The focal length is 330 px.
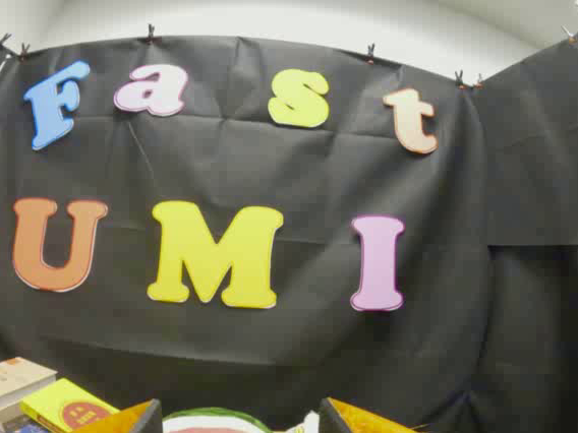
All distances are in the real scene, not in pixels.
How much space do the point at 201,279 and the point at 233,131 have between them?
1.627ft

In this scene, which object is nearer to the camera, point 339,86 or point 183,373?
point 183,373

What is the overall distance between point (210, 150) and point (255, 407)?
2.805 ft

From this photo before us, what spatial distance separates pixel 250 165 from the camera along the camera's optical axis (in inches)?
36.13

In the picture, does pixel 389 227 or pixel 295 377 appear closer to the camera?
pixel 295 377

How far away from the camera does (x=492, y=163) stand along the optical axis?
3.324ft

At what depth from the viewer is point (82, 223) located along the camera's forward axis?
2.651 feet

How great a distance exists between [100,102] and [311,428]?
1.217 m

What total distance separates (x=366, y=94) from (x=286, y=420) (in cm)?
122.5

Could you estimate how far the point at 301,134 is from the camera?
0.962 meters

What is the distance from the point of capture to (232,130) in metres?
0.934

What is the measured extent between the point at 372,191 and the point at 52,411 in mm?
1065

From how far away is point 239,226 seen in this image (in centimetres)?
88.2

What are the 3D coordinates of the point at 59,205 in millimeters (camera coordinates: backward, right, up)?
(-805, -676, 60)

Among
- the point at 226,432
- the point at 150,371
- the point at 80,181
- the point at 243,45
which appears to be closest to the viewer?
the point at 226,432

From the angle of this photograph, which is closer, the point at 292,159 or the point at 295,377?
the point at 295,377

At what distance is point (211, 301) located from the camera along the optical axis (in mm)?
826

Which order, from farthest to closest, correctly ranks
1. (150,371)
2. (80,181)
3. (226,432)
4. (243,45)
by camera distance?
(243,45) → (80,181) → (150,371) → (226,432)

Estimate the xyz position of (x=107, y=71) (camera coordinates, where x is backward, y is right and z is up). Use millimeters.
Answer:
(-913, -605, 615)

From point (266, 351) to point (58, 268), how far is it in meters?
0.659

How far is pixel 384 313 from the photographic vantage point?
0.893m

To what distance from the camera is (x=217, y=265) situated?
85.0 centimetres

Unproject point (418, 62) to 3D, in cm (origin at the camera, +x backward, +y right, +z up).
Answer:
(-111.5, 54.0, 73.4)
